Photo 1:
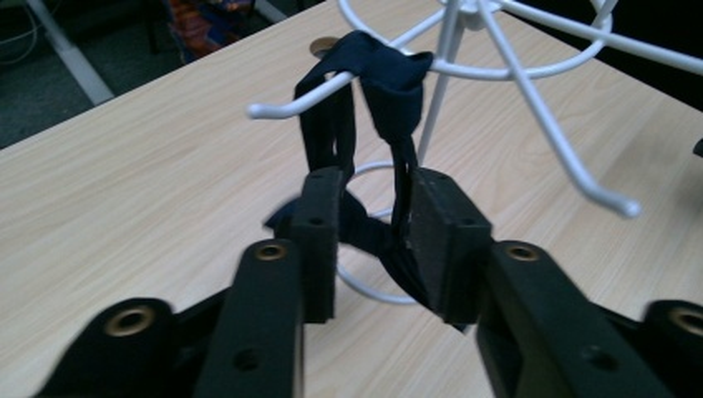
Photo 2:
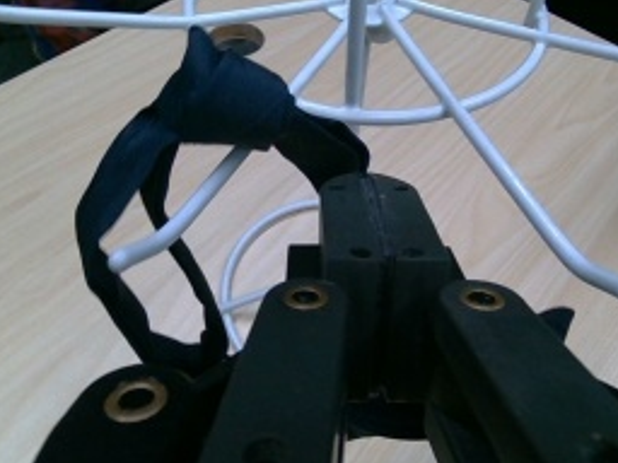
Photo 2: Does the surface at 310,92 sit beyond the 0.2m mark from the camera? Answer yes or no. Yes.
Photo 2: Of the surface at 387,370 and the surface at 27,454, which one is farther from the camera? The surface at 27,454.
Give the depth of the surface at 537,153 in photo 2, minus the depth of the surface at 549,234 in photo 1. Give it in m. 0.078m.
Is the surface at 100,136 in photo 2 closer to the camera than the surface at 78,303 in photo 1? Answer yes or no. No.
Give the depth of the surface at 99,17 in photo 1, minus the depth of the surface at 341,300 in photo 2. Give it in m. 1.439m.
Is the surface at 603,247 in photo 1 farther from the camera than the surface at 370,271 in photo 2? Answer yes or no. Yes.
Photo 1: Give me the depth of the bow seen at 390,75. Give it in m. 0.129m.
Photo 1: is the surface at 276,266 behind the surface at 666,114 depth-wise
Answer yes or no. No.
